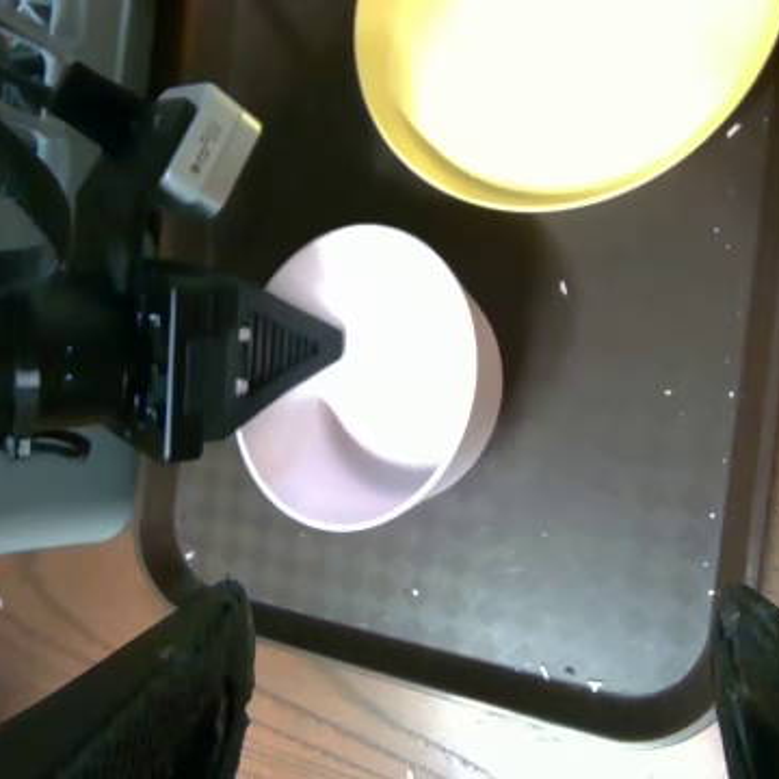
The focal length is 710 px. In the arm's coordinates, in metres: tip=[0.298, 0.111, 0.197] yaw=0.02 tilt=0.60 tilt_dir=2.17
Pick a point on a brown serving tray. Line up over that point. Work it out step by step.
Brown serving tray: at (656, 539)
Spot straight below the gripper: (653, 504)
Gap right in the image ≈ 0.001 m
Gap up in the image ≈ -0.015 m
Image right, in the arm's axes = (cos(yaw), sin(yaw)) = (cos(0.02), sin(0.02)) = (1.000, 0.020)
Image up, in the arm's axes = (-sin(yaw), cos(yaw)) = (-0.020, 1.000)
Move = gap right × image right + gap up × image up = 0.001 × (1.000, 0.020) + (-0.015) × (-0.020, 1.000) = (0.001, -0.015) m
Goal = tip + move = (0.298, 0.111) + (0.001, -0.015) = (0.299, 0.096) m
Distance to move = √(0.001² + (-0.015)²) = 0.015 m
Lined up already (within 0.02 m)? 0.015 < 0.02, so yes
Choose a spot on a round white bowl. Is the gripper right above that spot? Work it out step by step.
Round white bowl: at (384, 390)
Spot straight below the gripper: (653, 504)
Gap right in the image ≈ -0.121 m
Gap up in the image ≈ 0.047 m
Image right, in the arm's axes = (cos(yaw), sin(yaw)) = (cos(0.02), sin(0.02)) = (1.000, 0.020)
Image up, in the arm's axes = (-sin(yaw), cos(yaw)) = (-0.020, 1.000)
Move = gap right × image right + gap up × image up = -0.121 × (1.000, 0.020) + 0.047 × (-0.020, 1.000) = (-0.122, 0.045) m
Goal = tip + move = (0.298, 0.111) + (-0.122, 0.045) = (0.176, 0.156) m
Distance to move = √((-0.122)² + 0.045²) = 0.130 m
Lined up (within 0.02 m)? 0.130 ≥ 0.02, so no
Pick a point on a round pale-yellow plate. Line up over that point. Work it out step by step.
Round pale-yellow plate: at (544, 87)
Spot straight below the gripper: (653, 504)
Gap right in the image ≈ -0.044 m
Gap up in the image ≈ 0.179 m
Image right, in the arm's axes = (cos(yaw), sin(yaw)) = (cos(0.02), sin(0.02)) = (1.000, 0.020)
Image up, in the arm's axes = (-sin(yaw), cos(yaw)) = (-0.020, 1.000)
Move = gap right × image right + gap up × image up = -0.044 × (1.000, 0.020) + 0.179 × (-0.020, 1.000) = (-0.048, 0.178) m
Goal = tip + move = (0.298, 0.111) + (-0.048, 0.178) = (0.250, 0.289) m
Distance to move = √((-0.048)² + 0.178²) = 0.184 m
Lined up already (within 0.02 m)? 0.184 ≥ 0.02, so no
